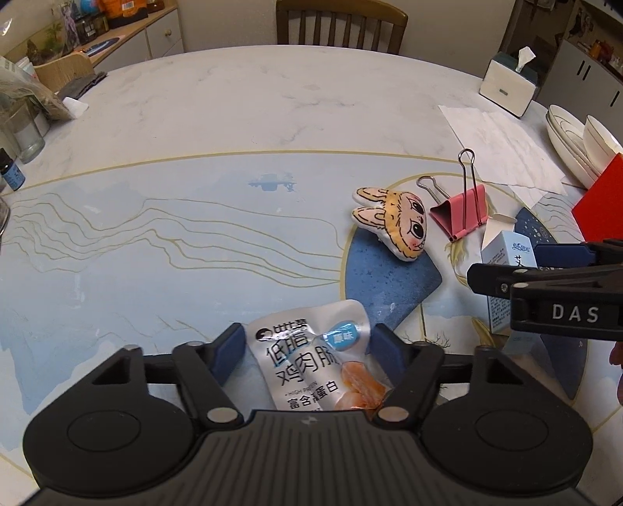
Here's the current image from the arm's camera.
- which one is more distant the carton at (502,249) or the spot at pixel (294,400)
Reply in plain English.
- The carton at (502,249) lies farther out.
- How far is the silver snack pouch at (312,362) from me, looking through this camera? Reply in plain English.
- The depth is 14.3 cm.
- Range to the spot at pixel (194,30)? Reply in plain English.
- The depth is 78.4 cm.
